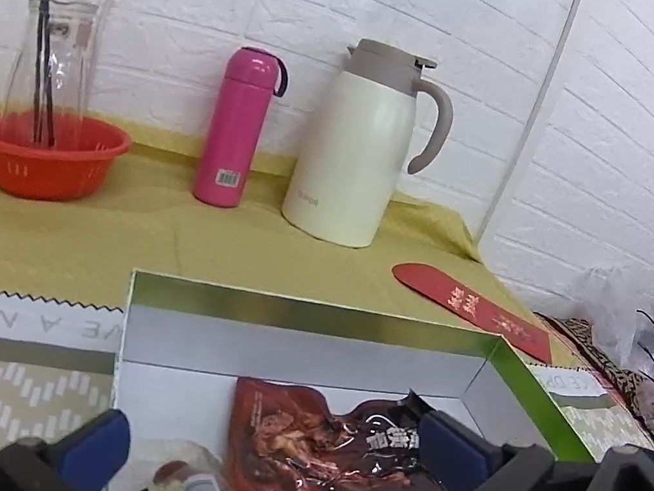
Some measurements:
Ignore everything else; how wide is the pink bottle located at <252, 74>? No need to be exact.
6 cm
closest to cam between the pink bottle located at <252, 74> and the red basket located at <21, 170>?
the red basket
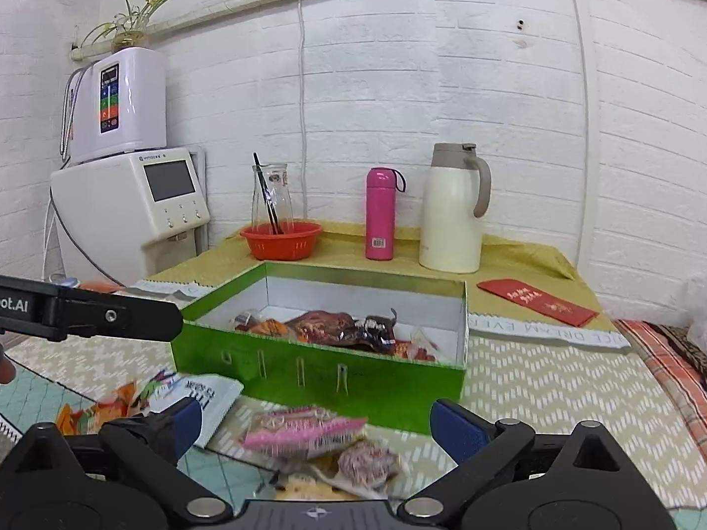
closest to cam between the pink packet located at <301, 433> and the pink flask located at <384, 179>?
the pink packet
